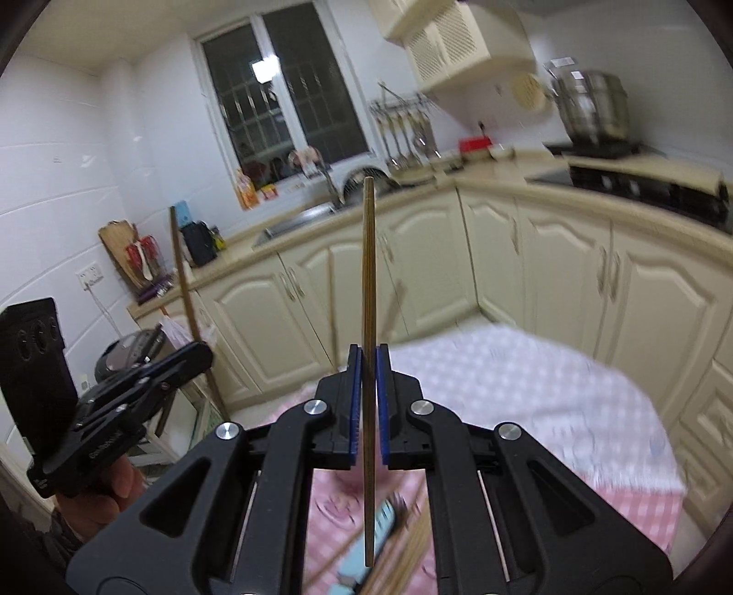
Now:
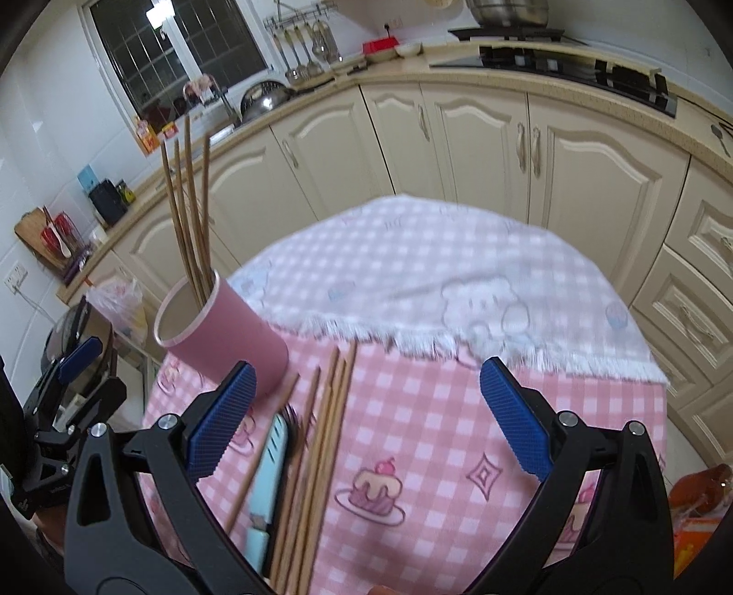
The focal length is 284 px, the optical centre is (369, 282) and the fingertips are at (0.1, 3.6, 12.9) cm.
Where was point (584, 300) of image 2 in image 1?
[636, 431]
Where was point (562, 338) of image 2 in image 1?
[615, 460]
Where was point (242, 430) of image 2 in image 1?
[344, 508]
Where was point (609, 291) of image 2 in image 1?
[656, 422]
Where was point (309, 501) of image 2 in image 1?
[400, 572]
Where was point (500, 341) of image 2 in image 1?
[571, 462]
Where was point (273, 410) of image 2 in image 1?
[380, 497]
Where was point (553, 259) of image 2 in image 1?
[619, 397]
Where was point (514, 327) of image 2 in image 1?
[582, 452]
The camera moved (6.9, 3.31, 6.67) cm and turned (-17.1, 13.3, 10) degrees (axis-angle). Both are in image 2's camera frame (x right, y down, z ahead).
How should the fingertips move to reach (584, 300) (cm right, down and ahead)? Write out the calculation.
Same point in image 1: (636, 431)
Lens distortion: too large to triangulate
Estimated depth: about 19.7 cm
Right of the camera: about 19.0 cm
Down from the camera: about 1.6 cm
Offset = (right, down, depth) - fingertips = (19.0, 1.6, 19.7) - (0.1, 3.6, 12.9) = (18.9, -2.0, 6.8) cm
Between the fingers? no
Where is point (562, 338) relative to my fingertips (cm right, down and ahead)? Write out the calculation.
Same point in image 1: (615, 460)
Lens distortion: too large to triangulate
Estimated depth: about 18.6 cm
Right of the camera: about 15.6 cm
Down from the camera: about 4.5 cm
Offset = (right, down, depth) - fingertips = (15.6, 4.5, 18.6) - (0.1, 3.6, 12.9) = (15.5, 0.9, 5.7) cm
Between the fingers? no
